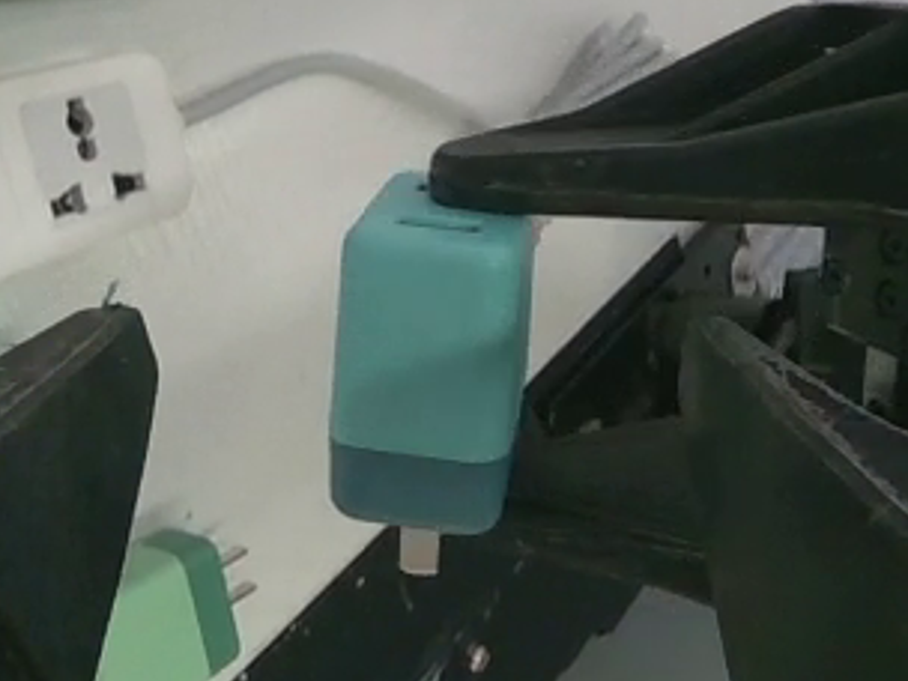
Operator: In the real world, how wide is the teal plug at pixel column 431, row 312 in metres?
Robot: 0.027 metres
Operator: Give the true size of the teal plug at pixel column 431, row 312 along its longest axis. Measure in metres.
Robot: 0.048 metres
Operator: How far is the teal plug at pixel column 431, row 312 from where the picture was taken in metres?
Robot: 0.164 metres
